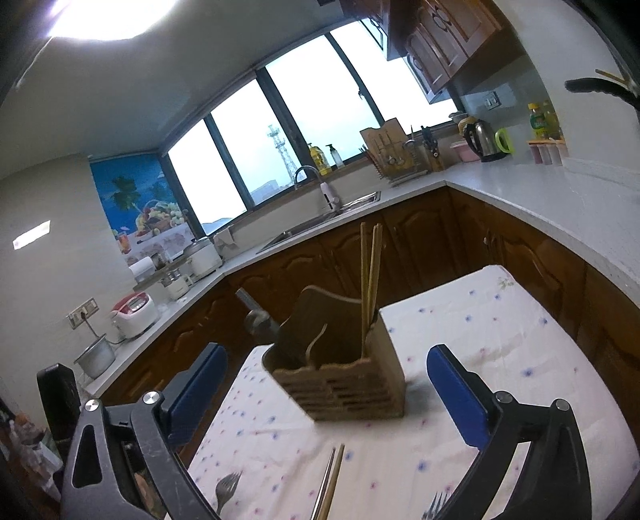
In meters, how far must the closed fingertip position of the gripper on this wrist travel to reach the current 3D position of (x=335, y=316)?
0.15

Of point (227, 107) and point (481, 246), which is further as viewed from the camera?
point (227, 107)

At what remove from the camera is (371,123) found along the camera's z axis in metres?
1.39

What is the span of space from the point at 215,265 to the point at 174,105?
4.408 feet

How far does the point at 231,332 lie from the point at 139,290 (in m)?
0.72

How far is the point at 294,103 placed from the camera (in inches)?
56.61

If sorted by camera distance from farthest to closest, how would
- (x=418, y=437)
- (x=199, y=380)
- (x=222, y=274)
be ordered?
(x=222, y=274), (x=418, y=437), (x=199, y=380)

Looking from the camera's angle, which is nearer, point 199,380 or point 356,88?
point 199,380

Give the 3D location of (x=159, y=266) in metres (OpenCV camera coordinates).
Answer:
(-1.194, -0.054, 1.504)

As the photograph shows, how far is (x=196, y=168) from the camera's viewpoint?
1.83m

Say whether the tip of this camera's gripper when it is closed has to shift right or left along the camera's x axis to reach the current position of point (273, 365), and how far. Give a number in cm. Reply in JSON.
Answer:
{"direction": "left", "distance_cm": 6.1}

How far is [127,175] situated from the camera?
1.43 metres

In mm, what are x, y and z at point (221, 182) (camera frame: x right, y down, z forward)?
(-851, -765, 1834)

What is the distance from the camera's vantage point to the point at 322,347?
262mm

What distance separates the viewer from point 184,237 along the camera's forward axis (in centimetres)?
192.2

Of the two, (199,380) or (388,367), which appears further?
(388,367)

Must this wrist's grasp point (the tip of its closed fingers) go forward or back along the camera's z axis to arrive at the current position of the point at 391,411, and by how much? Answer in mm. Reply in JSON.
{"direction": "forward", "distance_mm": 119}

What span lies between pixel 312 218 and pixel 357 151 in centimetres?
55.5

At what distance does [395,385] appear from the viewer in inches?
9.73

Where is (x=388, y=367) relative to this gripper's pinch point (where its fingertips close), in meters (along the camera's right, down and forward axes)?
(0.068, 0.062, 0.112)

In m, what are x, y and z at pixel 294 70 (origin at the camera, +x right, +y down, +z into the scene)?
(-0.212, -1.470, 1.322)

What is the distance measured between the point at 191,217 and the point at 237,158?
0.72 m

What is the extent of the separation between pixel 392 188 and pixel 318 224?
0.47 metres

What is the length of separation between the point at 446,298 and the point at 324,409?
0.28 m

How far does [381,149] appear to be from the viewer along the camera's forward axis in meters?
1.27

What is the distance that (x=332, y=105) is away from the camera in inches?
54.86

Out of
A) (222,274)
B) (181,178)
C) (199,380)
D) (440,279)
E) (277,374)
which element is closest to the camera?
(199,380)
